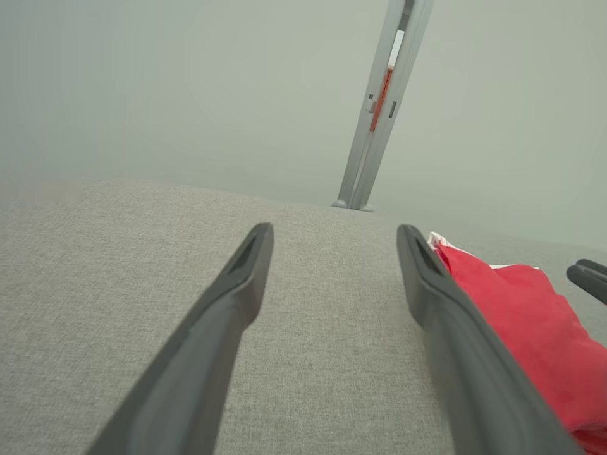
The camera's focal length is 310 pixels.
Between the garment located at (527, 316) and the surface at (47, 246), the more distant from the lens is the surface at (47, 246).
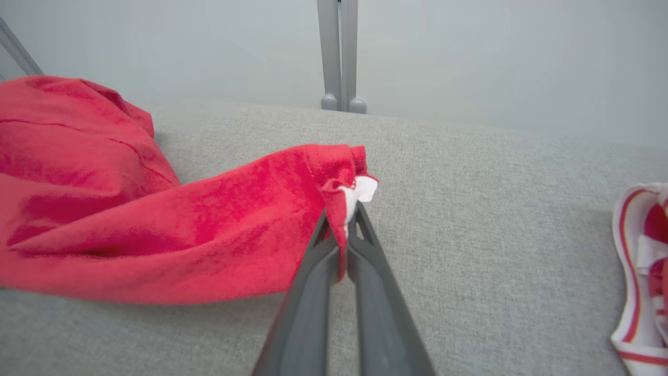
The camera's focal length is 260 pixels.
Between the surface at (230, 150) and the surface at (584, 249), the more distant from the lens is the surface at (230, 150).
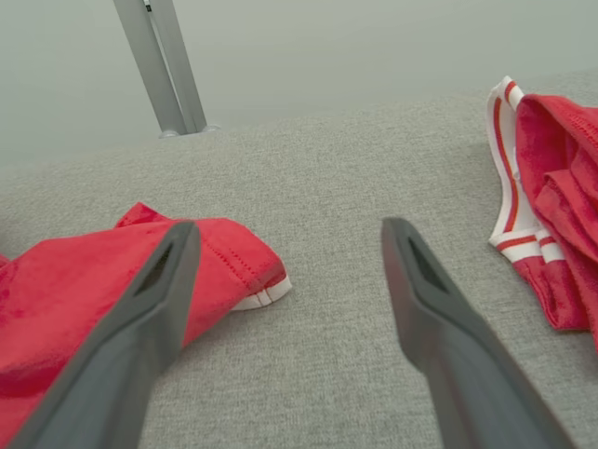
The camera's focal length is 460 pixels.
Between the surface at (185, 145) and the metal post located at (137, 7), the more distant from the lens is the metal post located at (137, 7).
